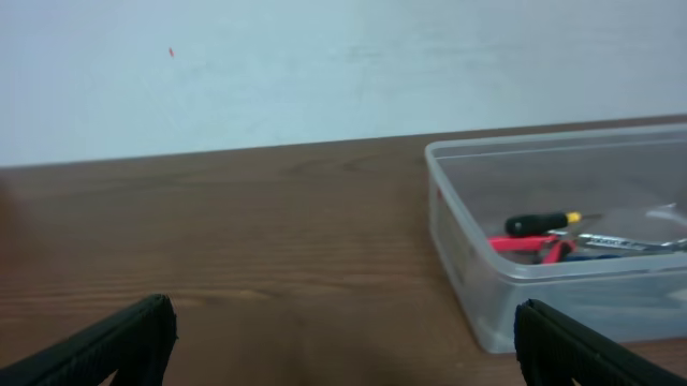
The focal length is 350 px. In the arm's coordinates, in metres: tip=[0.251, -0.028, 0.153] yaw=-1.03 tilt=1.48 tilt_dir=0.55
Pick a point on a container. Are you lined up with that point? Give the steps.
Container: pixel (612, 172)
Going straight down, the gripper lands: below the image
Gap right in the image ≈ 0.286 m
Gap up in the image ≈ 0.274 m
Image right, in the arm's axes = (cos(yaw), sin(yaw)) = (cos(-1.03), sin(-1.03)) = (0.515, -0.857)
Image up, in the arm's axes = (-sin(yaw), cos(yaw)) = (0.857, 0.515)
Move = gap right · image right + gap up · image up = 0.286 · (0.515, -0.857) + 0.274 · (0.857, 0.515) = (0.382, -0.104) m
Goal = tip + move = (0.251, -0.028) + (0.382, -0.104) = (0.633, -0.132) m
Distance to move = √(0.382² + (-0.104)²) = 0.396 m
Lined up (within 0.02 m)? 0.396 ≥ 0.02, so no
